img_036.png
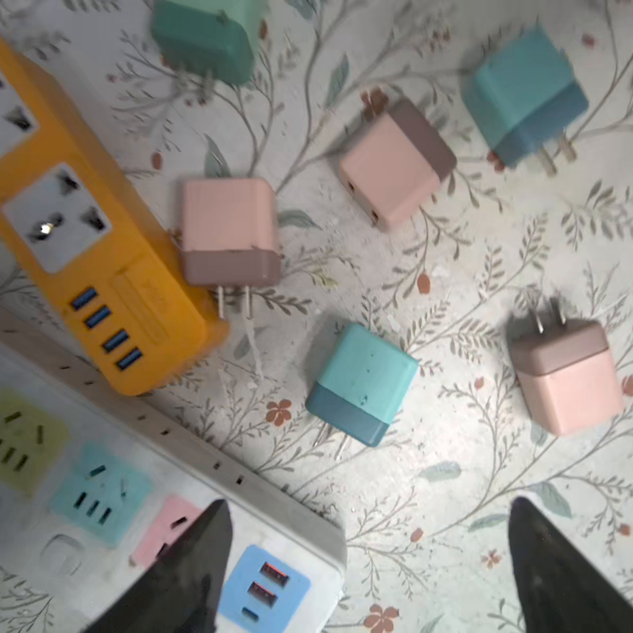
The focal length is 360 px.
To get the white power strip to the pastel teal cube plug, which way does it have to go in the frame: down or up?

Up.

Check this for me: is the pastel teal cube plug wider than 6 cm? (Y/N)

N.

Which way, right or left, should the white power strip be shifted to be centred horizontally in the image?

Right.

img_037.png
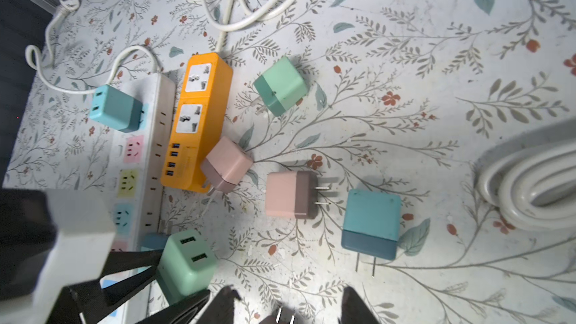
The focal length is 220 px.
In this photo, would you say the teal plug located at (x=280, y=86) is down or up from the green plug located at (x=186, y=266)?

Up.

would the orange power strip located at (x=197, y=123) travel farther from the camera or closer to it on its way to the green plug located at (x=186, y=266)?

Closer.

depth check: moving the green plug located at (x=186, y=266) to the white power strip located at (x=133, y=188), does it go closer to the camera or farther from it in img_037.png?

Farther.

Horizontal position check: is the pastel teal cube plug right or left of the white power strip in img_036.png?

Right.

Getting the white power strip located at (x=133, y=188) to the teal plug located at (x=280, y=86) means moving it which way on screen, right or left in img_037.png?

Right.

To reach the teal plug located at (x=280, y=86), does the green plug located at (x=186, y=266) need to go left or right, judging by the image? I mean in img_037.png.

Right.

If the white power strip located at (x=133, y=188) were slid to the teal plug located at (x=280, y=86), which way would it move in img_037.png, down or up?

Up.

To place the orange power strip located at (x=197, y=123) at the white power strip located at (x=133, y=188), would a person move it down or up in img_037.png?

Down.

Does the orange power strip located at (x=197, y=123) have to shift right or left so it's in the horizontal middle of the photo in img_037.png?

Right.

